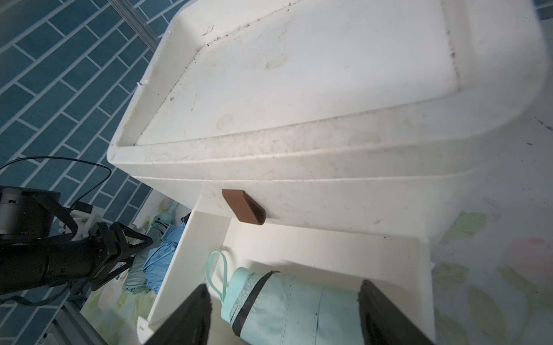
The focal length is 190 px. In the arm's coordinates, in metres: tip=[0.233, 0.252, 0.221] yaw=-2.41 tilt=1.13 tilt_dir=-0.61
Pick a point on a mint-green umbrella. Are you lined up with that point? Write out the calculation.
Mint-green umbrella: at (299, 311)
Spot straight below the gripper: (328, 306)
Error right in the image ≈ -0.025 m
Error up in the image ≈ -0.003 m
Image right, in the arm's axes = (cos(yaw), sin(yaw)) = (cos(-2.41), sin(-2.41)) = (-0.744, -0.668)
Image up, in the arm's axes = (-sin(yaw), cos(yaw)) = (0.668, -0.744)
Move = error right × image right + error up × image up = -0.025 × (-0.744, -0.668) + (-0.003) × (0.668, -0.744) = (0.017, 0.019) m
Goal = tip + move = (0.233, 0.252) + (0.017, 0.019) = (0.250, 0.271) m
Length of the move = √(0.017² + 0.019²) = 0.025 m
Lined up (within 0.02 m)? 0.025 ≥ 0.02, so no
